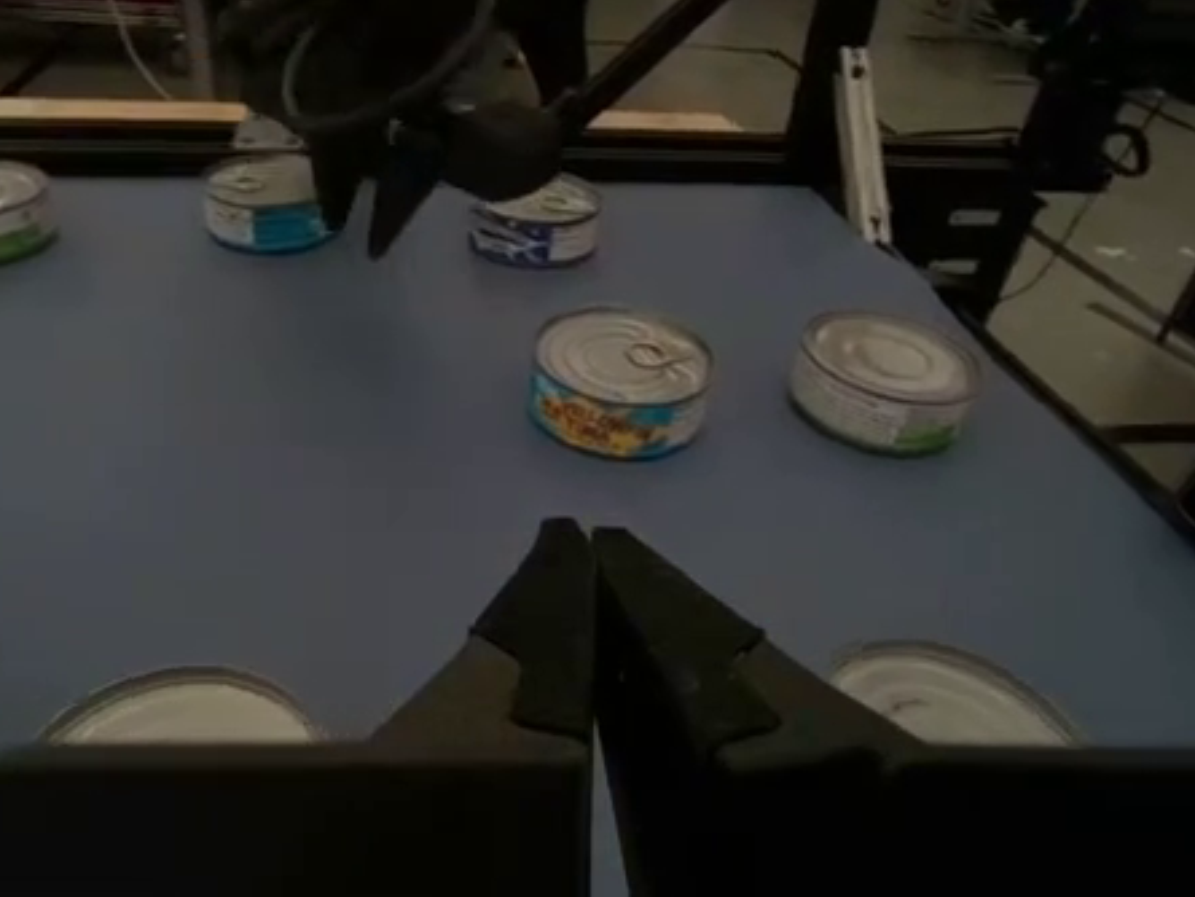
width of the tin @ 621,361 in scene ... 8 cm
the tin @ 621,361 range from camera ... 40 cm
